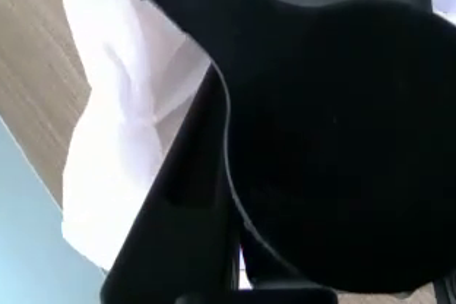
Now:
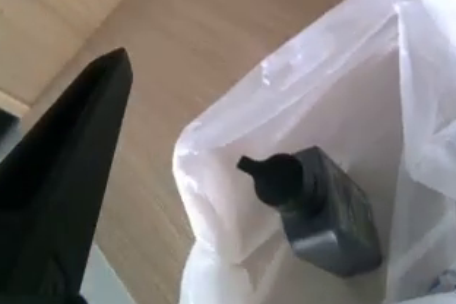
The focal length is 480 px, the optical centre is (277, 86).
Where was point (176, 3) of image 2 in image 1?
out of view
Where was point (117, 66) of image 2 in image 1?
on the gripper
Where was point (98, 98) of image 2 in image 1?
on the gripper
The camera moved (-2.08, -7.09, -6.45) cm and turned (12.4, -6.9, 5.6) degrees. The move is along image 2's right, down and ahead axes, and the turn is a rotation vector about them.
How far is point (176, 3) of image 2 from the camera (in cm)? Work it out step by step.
Match in image 1: out of view, so can't triangulate
Depth ≈ 64.6 cm
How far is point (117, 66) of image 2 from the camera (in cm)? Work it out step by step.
Match in image 1: it moves with the camera, so can't triangulate
Depth ≈ 11.4 cm
